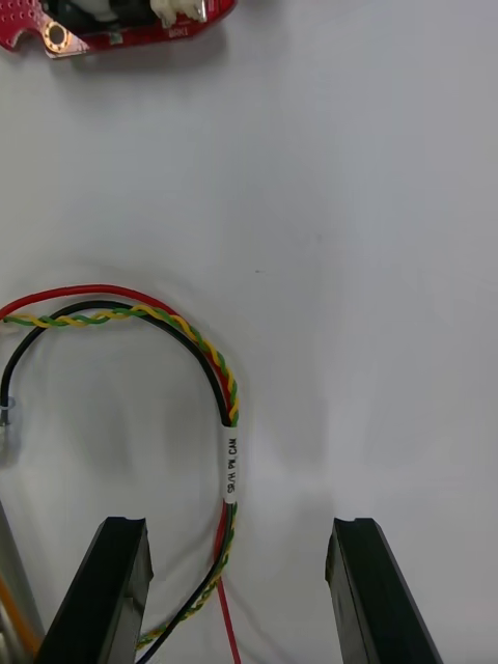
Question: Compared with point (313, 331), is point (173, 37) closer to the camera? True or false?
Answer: True

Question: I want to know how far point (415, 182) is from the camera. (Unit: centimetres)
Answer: 9.4 cm

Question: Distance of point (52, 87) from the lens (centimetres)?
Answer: 8.7 cm

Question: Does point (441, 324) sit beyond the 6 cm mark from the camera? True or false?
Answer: True

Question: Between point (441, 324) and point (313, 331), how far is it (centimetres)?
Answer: 3.3 cm

